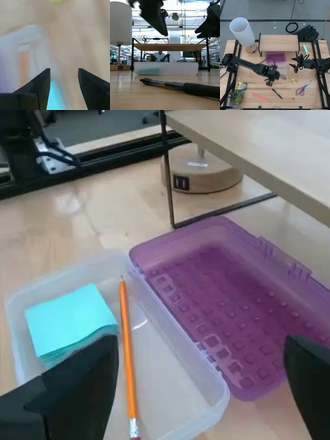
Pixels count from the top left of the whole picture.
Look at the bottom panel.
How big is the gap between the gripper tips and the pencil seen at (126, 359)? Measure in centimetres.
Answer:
approx 18.8 cm
